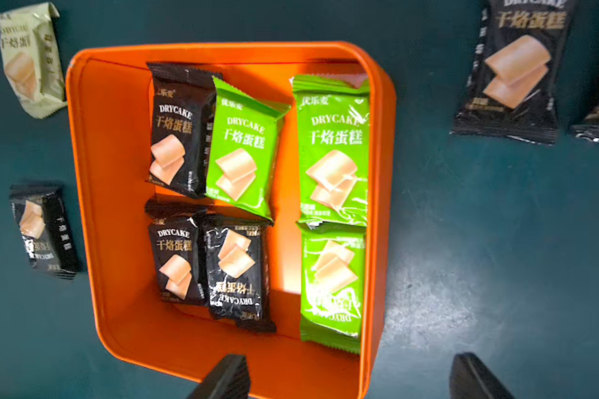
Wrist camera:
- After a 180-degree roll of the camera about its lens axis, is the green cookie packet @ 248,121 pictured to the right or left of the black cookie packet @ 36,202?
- Left.
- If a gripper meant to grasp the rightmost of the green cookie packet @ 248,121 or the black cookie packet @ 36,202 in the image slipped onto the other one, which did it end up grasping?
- The black cookie packet.
